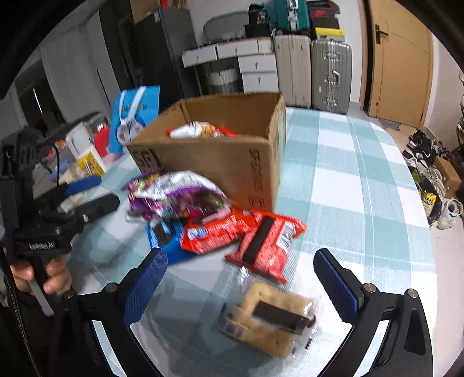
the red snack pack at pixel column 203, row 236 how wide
3.4 cm
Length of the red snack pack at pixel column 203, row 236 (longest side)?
9.0 cm
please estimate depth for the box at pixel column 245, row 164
18.6 cm
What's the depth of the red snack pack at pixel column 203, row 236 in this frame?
19.1 cm
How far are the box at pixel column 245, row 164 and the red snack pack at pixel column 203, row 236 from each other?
9.0 cm
